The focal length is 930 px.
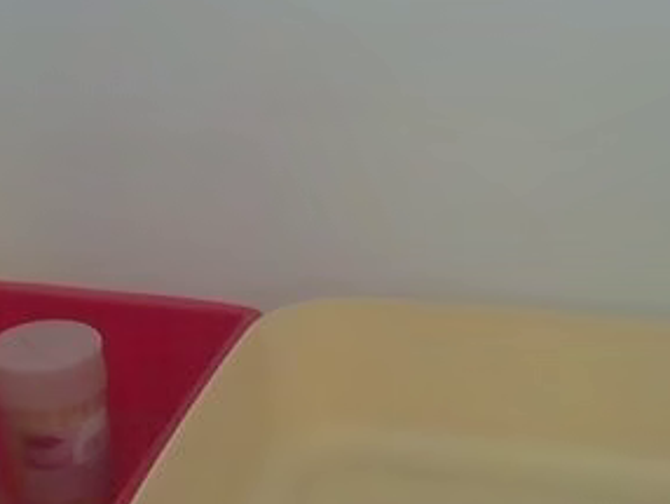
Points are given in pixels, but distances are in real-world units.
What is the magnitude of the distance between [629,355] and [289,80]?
0.739 feet

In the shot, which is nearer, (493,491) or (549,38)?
(493,491)

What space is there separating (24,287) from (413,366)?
21.1cm

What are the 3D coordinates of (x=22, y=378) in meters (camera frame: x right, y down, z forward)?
(-0.129, 0.052, 0.369)

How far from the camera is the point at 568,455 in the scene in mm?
466

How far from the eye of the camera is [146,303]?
0.472 meters

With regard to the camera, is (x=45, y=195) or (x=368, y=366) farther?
(x=45, y=195)

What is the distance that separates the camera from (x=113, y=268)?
1.838 feet

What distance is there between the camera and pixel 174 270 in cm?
55.4

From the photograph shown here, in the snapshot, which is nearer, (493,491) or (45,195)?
(493,491)

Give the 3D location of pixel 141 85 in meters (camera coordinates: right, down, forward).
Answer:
(-0.109, -0.093, 0.523)

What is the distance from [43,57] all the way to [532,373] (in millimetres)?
320

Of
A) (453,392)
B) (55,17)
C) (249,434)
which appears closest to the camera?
(249,434)

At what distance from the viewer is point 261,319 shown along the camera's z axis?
17.20 inches

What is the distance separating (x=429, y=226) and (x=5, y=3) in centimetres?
26.8

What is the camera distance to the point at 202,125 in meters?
0.524

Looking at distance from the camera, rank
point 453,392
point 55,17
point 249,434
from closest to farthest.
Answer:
point 249,434 → point 453,392 → point 55,17

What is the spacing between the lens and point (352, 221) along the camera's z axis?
52.9 cm

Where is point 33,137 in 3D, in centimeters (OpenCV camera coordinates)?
(-17.8, -6.7, 54.2)

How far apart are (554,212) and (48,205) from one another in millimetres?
294

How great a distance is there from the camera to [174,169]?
21.06 inches

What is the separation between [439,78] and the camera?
497mm

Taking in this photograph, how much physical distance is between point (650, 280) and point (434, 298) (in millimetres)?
115
